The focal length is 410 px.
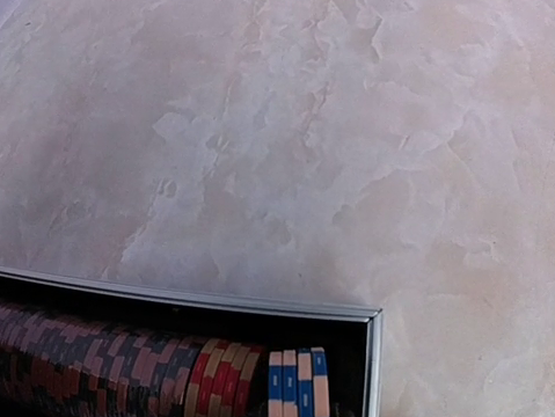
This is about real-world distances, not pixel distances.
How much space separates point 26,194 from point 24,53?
109mm

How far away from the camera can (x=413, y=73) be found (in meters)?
0.168

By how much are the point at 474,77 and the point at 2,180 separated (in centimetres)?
24.4

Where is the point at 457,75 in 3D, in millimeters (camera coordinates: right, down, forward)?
(79, -60, 164)

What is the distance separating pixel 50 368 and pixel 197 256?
0.071m

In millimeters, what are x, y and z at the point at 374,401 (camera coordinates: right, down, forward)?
(26, 53, 101)

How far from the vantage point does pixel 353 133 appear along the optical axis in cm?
16.3

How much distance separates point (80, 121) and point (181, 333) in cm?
13.1

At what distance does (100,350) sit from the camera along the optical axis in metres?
0.109

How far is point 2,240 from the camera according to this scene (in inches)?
7.00

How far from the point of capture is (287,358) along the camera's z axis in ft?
0.294

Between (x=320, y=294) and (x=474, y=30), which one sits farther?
(x=474, y=30)

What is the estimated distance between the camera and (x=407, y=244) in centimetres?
14.5

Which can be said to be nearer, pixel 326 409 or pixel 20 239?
pixel 326 409

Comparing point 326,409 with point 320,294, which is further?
point 320,294

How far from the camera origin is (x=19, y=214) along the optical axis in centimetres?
18.0

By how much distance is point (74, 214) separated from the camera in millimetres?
174

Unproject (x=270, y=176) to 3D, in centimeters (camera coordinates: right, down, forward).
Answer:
(-0.3, -1.3, 16.3)

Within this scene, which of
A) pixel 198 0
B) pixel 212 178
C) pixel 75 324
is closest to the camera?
pixel 75 324

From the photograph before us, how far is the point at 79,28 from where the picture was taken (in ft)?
0.714

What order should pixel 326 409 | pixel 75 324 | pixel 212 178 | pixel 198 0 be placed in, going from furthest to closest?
pixel 198 0, pixel 212 178, pixel 75 324, pixel 326 409

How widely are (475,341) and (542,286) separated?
35mm

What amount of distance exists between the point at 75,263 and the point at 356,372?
12.8 centimetres
